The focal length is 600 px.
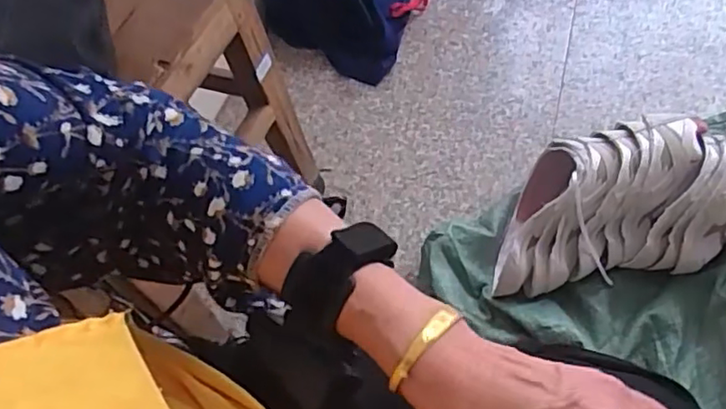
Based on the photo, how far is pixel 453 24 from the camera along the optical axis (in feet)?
4.206

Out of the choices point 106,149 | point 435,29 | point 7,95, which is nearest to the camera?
point 7,95

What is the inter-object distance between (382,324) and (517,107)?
0.885m

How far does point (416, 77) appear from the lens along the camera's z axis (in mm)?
1188

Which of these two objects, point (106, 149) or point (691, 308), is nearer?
point (106, 149)

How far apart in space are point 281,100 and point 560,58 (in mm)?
629

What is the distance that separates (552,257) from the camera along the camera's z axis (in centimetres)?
79.0

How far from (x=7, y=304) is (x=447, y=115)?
918 millimetres

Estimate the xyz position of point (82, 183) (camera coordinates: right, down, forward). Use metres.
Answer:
(-0.137, -0.011, 0.321)

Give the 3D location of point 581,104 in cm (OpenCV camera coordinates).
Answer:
(40.4, -18.3, 106.9)

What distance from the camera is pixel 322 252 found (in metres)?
0.314

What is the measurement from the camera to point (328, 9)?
122.8 centimetres

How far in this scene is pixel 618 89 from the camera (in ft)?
3.561

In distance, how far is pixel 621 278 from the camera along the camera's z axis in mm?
819

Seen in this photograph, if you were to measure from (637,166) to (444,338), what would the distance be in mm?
611

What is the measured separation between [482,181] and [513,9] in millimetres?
519

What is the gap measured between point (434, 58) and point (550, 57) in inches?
9.19

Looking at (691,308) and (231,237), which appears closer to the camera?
(231,237)

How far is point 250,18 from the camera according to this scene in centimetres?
71.3

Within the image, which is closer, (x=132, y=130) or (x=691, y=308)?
(x=132, y=130)

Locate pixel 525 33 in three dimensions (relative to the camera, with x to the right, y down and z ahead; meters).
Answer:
(0.350, -0.365, 1.251)

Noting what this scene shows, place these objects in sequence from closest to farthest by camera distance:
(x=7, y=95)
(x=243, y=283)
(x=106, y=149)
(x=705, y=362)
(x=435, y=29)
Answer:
(x=7, y=95) < (x=106, y=149) < (x=243, y=283) < (x=705, y=362) < (x=435, y=29)

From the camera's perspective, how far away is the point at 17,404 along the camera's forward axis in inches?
9.30
